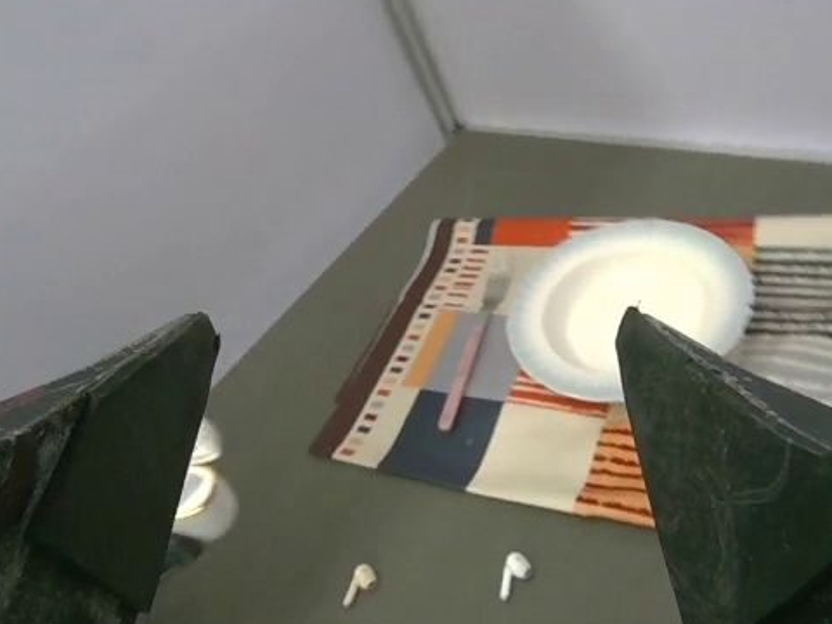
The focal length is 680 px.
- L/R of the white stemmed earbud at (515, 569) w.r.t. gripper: right
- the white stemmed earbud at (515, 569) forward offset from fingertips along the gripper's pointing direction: 4.6 centimeters
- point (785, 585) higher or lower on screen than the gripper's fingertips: lower
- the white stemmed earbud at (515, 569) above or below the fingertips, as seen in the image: below
